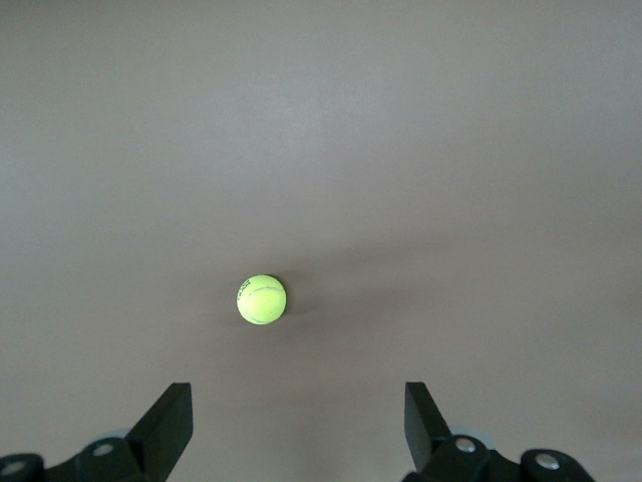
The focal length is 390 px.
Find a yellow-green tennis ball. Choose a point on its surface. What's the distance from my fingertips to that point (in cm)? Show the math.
Where the fingertips would meet: pixel (299, 392), depth ≈ 16.4 cm
Yellow-green tennis ball: pixel (262, 293), depth ≈ 50.1 cm
Forward = object depth − fingertip depth = 50.1 − 16.4 = 33.7 cm
Right of the fingertips ≈ -6.9 cm
Down from the fingertips ≈ 0.0 cm
Distance = √(forward² + right² + down²) = √(33.7² + (-6.9)² + 0.0²) = 34.4 cm
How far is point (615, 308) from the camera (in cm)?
58.1
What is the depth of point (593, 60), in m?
0.510
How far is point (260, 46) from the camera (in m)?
0.498
